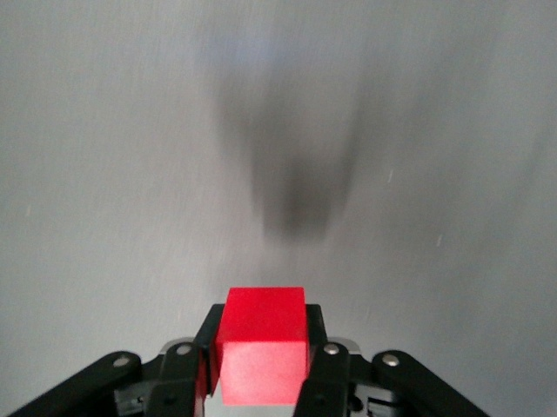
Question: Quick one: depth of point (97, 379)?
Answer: 10.1 cm or so.

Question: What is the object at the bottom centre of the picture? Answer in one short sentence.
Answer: It is a red cube held between two black gripper fingers.

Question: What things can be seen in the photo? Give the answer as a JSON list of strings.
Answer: ["red cube", "black gripper fingers", "grey surface"]

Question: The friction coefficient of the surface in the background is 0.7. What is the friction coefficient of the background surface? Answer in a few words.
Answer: It is 0.7.

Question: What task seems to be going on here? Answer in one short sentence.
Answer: A gripper is grasping a red cube over a plain grey surface.

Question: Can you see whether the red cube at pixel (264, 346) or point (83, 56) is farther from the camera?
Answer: Farther: point (83, 56)

